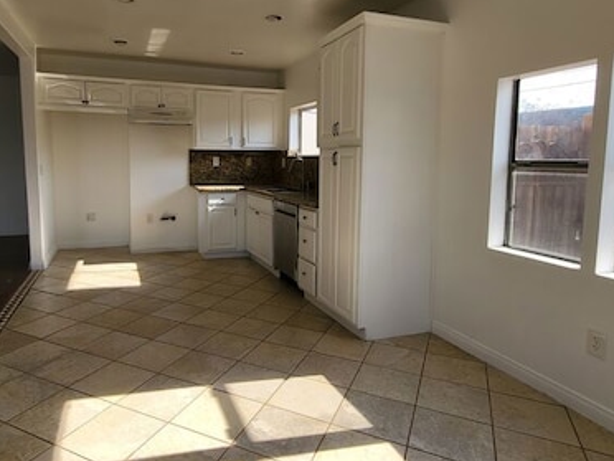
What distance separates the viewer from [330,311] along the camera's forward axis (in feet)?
11.3

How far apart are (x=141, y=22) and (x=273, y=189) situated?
7.80ft

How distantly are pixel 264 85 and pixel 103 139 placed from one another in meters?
2.30

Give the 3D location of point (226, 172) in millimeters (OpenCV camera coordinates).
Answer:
(-1144, -819, 5635)

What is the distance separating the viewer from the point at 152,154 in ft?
16.8

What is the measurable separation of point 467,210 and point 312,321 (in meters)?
1.42

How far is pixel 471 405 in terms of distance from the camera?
2368mm

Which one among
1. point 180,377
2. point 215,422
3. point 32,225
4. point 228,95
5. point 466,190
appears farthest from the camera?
point 228,95

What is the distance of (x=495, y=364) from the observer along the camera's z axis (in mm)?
2812

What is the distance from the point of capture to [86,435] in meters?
1.90

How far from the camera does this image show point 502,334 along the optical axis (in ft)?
9.07

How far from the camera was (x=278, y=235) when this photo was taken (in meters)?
4.36

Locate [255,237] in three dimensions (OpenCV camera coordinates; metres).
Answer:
(-0.67, 0.06, 5.05)

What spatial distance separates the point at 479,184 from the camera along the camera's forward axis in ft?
9.25

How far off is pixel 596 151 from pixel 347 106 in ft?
4.74

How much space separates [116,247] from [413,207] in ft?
13.8

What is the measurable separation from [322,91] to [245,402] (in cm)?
228

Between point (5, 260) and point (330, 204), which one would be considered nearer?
point (330, 204)

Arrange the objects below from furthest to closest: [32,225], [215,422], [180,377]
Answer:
[32,225] → [180,377] → [215,422]

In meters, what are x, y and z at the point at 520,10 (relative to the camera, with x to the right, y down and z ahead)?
(1.19, -1.26, 2.45)

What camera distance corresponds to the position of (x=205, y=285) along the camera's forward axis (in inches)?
164

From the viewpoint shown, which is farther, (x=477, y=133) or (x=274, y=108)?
(x=274, y=108)

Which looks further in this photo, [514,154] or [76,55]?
[76,55]
